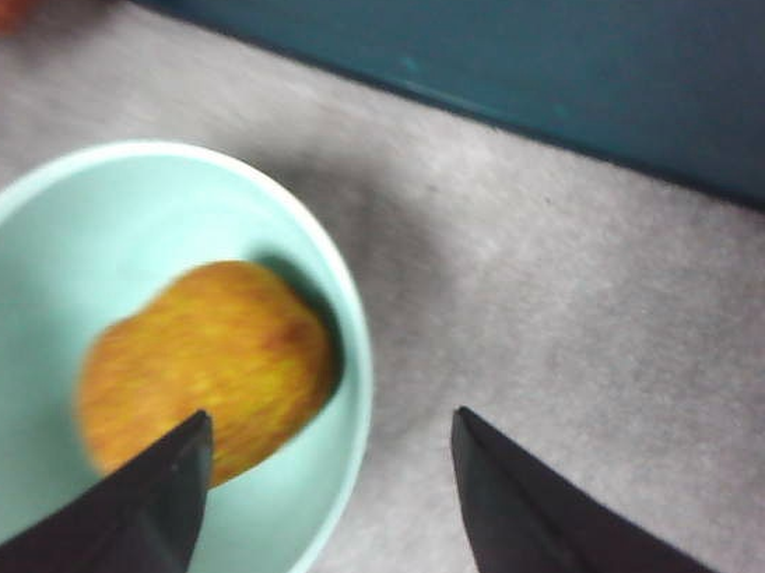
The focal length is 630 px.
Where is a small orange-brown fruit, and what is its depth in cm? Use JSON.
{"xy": [228, 344], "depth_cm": 15.4}
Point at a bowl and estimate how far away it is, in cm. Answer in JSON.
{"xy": [83, 239], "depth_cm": 18.9}
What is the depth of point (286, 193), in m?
0.154
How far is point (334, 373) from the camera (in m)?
0.175
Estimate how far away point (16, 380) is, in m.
0.187
